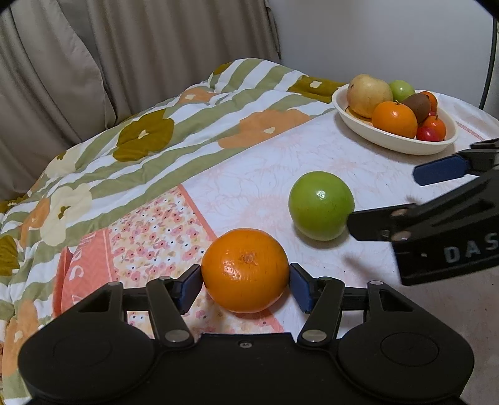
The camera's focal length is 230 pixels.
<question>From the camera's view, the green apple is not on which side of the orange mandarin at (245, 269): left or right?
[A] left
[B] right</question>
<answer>A</answer>
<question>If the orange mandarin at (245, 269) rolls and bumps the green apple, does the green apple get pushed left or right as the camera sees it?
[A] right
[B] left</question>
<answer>A</answer>
